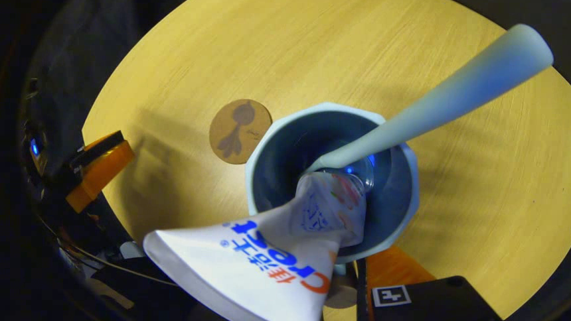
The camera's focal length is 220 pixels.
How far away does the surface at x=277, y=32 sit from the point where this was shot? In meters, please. Estimated at 0.269 m.
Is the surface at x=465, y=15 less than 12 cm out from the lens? No.
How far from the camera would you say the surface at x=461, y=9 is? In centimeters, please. The surface at x=461, y=9 sits about 18.9 cm away.
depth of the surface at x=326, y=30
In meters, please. Approximately 0.249 m.
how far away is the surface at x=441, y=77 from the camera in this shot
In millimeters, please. 198 mm from the camera.
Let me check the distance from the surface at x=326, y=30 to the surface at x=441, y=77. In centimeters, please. Somewhere around 17.9 cm.
